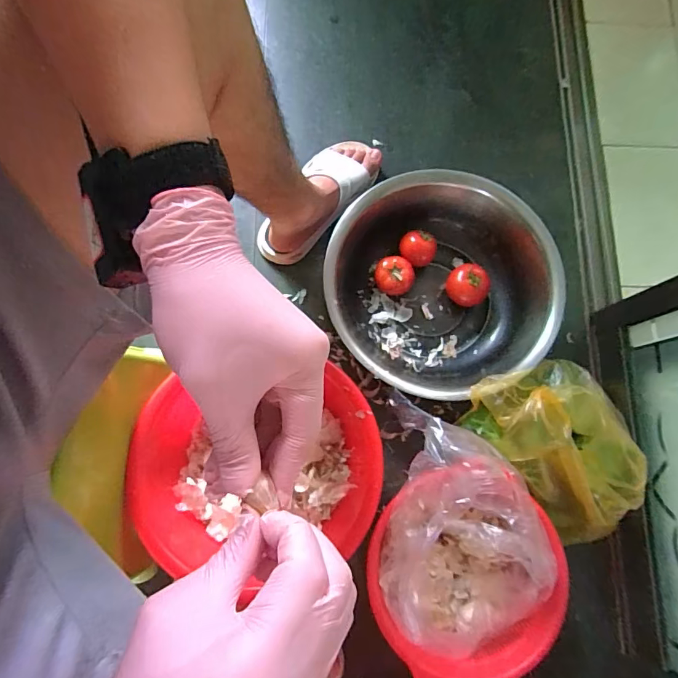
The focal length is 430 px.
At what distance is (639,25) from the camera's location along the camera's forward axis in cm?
101.3

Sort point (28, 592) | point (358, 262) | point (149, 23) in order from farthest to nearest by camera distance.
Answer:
point (358, 262), point (28, 592), point (149, 23)

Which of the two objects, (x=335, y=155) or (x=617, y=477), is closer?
(x=617, y=477)

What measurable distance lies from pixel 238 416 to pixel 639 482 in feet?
2.025

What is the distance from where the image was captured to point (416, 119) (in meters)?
0.864

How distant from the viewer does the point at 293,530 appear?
0.661 feet

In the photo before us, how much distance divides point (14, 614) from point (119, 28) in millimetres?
391

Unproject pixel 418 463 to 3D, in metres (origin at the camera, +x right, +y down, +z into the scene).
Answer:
(0.107, 0.167, 0.581)

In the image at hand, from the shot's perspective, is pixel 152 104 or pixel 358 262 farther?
pixel 358 262

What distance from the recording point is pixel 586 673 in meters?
0.680

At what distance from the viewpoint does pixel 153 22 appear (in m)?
0.200

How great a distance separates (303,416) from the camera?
219mm

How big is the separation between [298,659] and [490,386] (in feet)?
1.741

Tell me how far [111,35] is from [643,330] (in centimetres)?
76.8

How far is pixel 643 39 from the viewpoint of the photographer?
1.006 meters

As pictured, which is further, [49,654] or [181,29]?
[49,654]

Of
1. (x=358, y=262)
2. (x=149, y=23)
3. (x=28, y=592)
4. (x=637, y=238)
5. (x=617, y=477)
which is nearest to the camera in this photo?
(x=149, y=23)

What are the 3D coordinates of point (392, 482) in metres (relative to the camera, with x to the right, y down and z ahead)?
(0.087, 0.235, 0.711)

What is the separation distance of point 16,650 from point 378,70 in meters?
1.017

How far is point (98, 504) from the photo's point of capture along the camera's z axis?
25.15 inches

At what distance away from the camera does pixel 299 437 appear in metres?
0.221

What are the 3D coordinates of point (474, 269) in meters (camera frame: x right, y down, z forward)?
(0.231, -0.119, 0.742)

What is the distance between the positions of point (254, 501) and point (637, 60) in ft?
4.236
